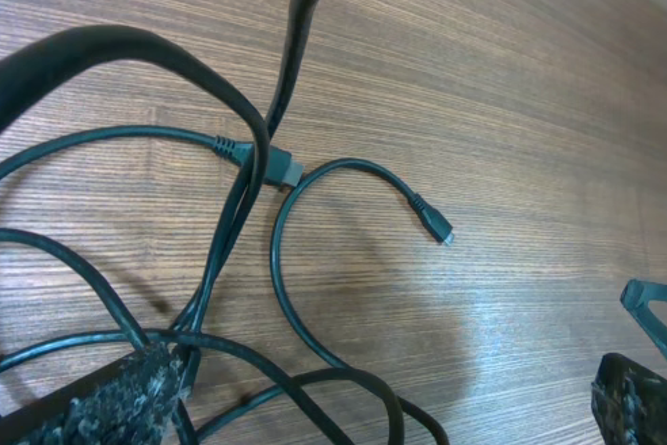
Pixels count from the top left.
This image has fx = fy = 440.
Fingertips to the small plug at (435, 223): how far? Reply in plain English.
From the end effector fingertips to the small plug at (435, 223) it is 223 mm.
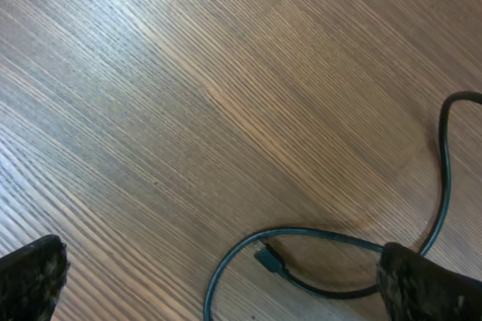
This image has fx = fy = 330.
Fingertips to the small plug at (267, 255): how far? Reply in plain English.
From the end effector fingertips to the small plug at (267, 255) it is 176 mm.
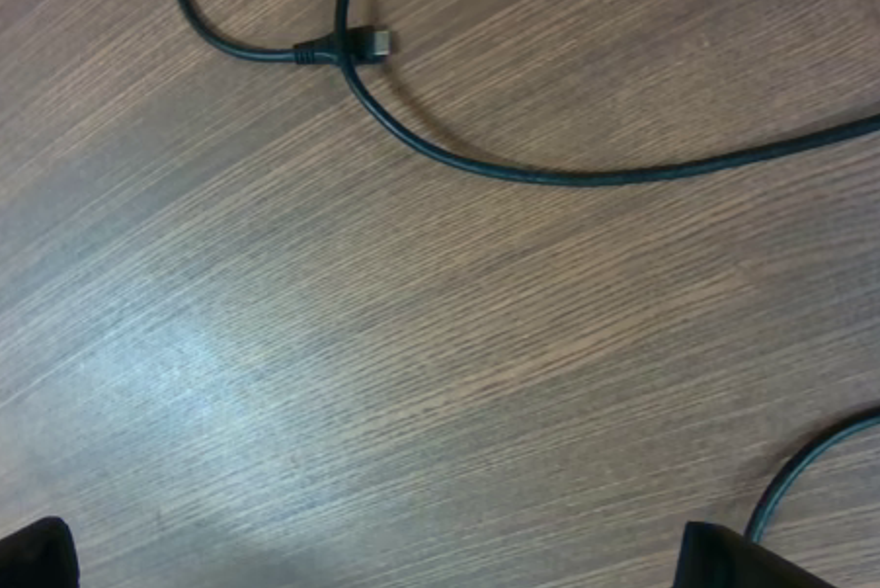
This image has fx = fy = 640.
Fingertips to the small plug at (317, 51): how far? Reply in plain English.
From the end effector fingertips to the small plug at (317, 51) it is 248 mm.
